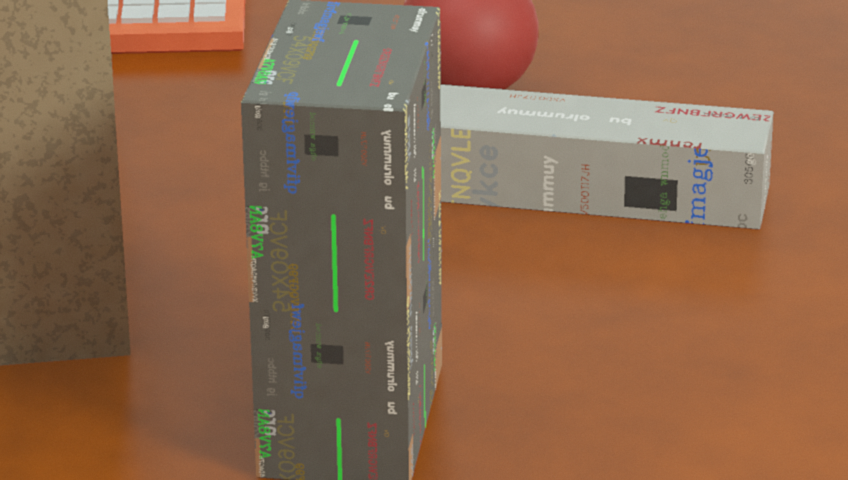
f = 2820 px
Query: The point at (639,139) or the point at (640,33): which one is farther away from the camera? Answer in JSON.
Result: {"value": "point at (640,33)"}
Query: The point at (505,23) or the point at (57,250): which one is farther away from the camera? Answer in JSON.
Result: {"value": "point at (505,23)"}
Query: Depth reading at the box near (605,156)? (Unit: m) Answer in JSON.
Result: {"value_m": 1.30}
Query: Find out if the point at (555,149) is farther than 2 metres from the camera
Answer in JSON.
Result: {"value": false}
